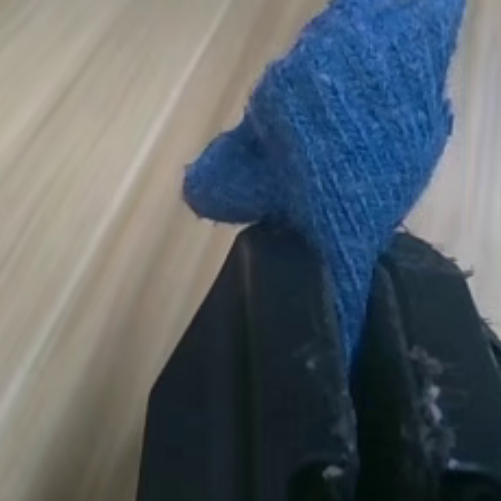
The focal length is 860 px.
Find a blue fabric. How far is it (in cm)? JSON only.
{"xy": [332, 155], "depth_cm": 8.0}
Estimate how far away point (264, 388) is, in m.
0.06
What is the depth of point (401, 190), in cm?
8.2
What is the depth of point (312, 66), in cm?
8.2
